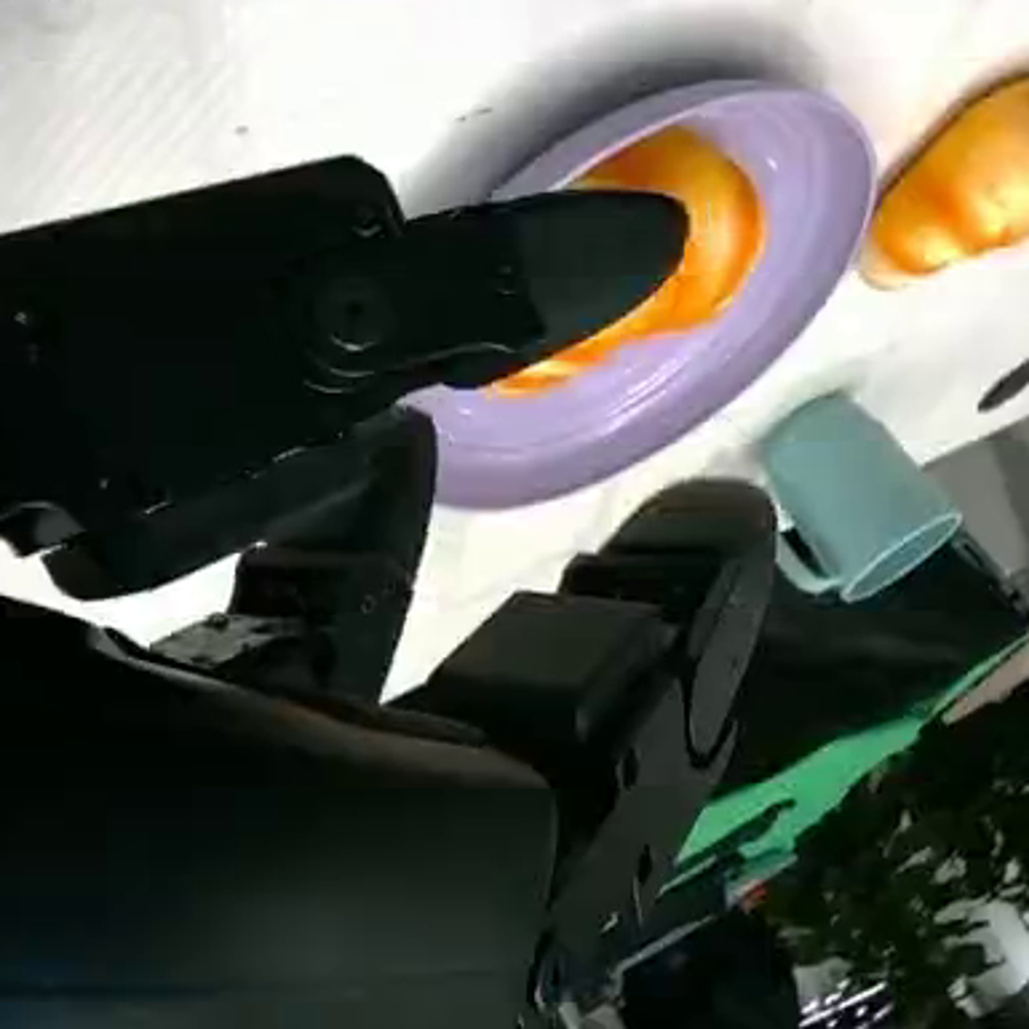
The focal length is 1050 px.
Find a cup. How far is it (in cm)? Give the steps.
Location: (859, 503)
Edge pixels: (771, 430), (902, 575)
Apparent span = √((902 − 771)² + (575 − 430)²) = 195 px
True span ≈ 11.0 cm
Depth = focal length × true span ÷ apparent span = 1050 × 11.0 ÷ 195 = 59.2 cm
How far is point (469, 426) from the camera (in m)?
0.39
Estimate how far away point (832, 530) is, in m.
0.56
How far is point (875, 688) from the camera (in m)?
1.10
